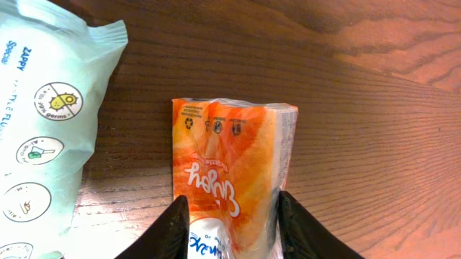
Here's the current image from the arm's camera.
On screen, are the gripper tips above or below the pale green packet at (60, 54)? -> below
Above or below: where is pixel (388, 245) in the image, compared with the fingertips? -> below
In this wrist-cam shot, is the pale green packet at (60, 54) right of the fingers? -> no
